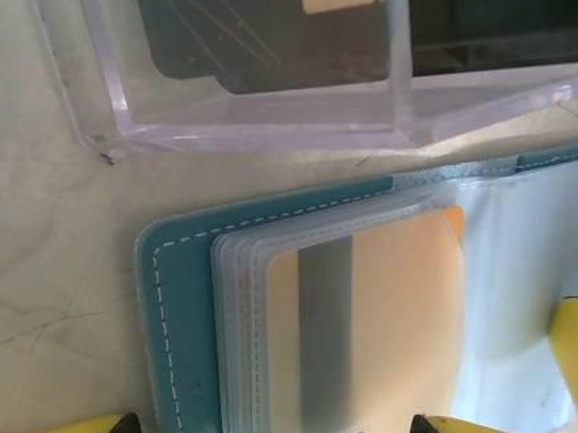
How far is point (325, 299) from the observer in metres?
0.093

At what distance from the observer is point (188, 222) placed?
86 mm

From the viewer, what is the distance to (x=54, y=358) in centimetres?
7.9

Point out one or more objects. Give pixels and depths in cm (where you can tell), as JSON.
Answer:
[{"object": "yellow-tan credit card", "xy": [382, 365], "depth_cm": 10.6}, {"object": "clear rack", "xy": [251, 129]}]

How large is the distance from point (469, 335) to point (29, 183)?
0.365ft

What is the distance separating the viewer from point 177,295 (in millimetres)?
87

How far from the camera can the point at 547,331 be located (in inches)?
6.32

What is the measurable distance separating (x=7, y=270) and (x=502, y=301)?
122 mm

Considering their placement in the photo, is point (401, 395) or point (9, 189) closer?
point (9, 189)

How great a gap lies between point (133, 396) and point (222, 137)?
48 millimetres

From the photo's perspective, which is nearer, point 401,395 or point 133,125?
point 133,125

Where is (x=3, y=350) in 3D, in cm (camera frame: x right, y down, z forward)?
(-4.3, 2.0, 7.4)

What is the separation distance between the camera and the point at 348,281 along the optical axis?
0.096m

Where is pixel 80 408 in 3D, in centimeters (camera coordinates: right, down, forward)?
(-3.5, 3.2, 8.3)

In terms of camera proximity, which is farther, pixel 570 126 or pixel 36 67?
pixel 570 126

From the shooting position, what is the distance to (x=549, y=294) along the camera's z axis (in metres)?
0.157

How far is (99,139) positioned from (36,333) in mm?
31

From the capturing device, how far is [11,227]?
7.2 centimetres
